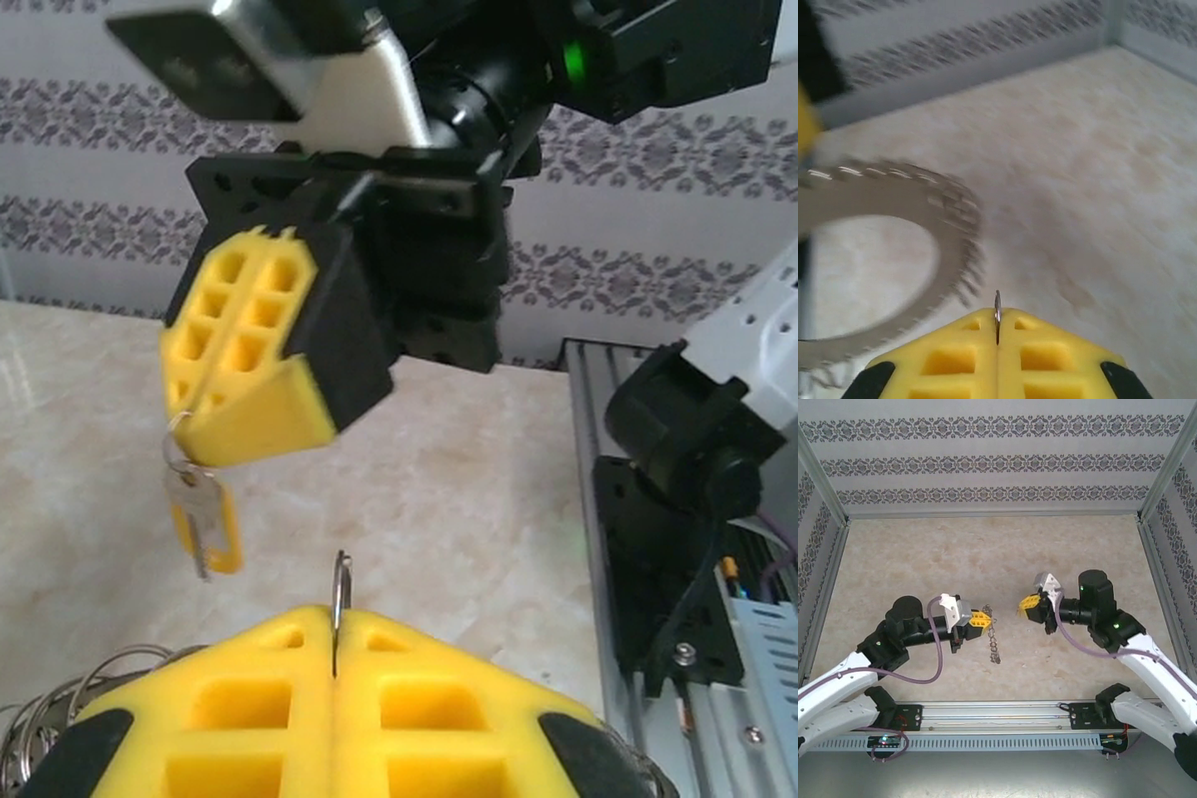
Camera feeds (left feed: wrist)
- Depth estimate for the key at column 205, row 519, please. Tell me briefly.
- 18.7 centimeters.
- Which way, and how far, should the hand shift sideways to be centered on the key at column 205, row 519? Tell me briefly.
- Best guess: 3.7 centimeters to the left.
